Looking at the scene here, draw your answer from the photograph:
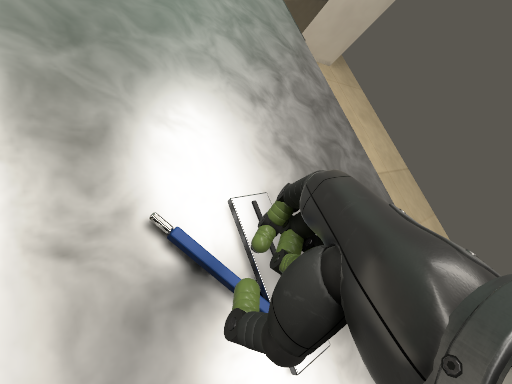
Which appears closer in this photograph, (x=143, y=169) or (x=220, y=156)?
(x=143, y=169)

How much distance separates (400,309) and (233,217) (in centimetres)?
19.4

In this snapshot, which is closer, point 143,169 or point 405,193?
point 143,169

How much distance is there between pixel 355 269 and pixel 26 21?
1.017 ft

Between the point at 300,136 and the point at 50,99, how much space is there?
291mm

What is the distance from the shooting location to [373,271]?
77 millimetres

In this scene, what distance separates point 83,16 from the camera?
0.26 metres

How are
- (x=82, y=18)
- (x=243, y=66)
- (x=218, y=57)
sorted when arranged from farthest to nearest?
(x=243, y=66) > (x=218, y=57) > (x=82, y=18)

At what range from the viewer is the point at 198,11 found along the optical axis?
37.7 centimetres

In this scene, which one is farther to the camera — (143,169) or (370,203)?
(143,169)

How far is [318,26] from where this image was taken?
2521 millimetres

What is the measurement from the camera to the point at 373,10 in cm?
259.9

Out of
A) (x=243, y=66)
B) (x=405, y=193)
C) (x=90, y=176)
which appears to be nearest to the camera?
(x=90, y=176)

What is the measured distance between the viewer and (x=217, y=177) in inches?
10.39

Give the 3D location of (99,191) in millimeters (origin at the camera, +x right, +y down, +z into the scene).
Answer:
(-116, 0, 194)

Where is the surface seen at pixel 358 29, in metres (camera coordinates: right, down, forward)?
(1.081, -1.713, 2.771)

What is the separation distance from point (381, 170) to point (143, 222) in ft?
9.47

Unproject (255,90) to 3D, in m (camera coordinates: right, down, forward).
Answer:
(-0.001, -0.144, 0.372)

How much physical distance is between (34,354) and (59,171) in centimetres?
11.2

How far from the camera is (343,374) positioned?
24.7 centimetres

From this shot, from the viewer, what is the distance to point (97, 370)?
151mm

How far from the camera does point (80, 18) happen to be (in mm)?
252

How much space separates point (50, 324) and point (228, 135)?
222 millimetres
